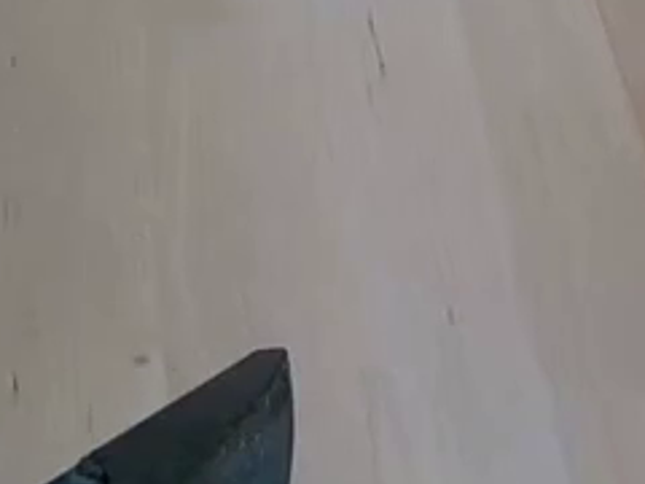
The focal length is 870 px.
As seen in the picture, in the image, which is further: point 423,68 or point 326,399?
point 423,68

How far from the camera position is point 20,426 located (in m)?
0.21

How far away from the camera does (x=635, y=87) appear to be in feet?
0.85

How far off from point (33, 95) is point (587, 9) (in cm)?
16.8

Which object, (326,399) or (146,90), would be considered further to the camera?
(146,90)

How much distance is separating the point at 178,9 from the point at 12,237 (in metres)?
0.08

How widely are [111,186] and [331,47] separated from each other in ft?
0.25

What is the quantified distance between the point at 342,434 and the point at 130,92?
113 mm

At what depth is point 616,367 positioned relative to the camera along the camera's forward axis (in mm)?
219

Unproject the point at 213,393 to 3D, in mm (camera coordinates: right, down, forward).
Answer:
(-11, 16, 95)

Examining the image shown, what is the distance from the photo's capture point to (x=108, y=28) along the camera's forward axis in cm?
26.3

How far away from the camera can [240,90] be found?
25.4 cm

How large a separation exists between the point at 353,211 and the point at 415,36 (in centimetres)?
6.4

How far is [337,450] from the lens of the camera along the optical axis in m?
0.21

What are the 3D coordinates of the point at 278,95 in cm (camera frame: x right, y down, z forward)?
(-1.2, -4.2, 25.4)

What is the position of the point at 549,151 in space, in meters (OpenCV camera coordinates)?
(0.066, -0.026, 0.248)

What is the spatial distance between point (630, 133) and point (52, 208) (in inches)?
6.41

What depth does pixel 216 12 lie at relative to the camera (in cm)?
26.7

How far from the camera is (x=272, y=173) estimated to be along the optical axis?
0.24 metres

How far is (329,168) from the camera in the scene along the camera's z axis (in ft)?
0.80

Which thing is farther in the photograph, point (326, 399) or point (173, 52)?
point (173, 52)
